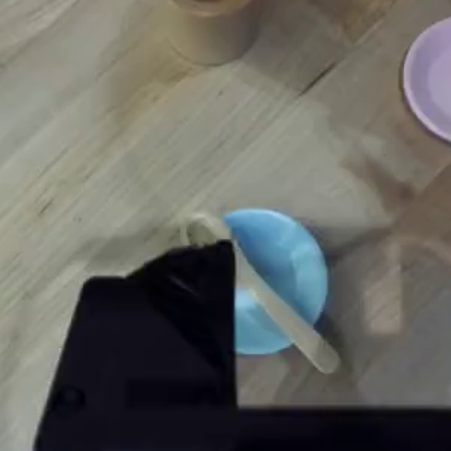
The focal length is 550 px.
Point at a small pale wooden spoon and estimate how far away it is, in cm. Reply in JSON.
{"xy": [205, 230], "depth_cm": 29.6}
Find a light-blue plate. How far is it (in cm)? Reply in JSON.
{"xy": [276, 241], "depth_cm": 30.6}
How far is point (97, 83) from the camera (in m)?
0.327
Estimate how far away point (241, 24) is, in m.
0.295
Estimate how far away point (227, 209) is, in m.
0.316
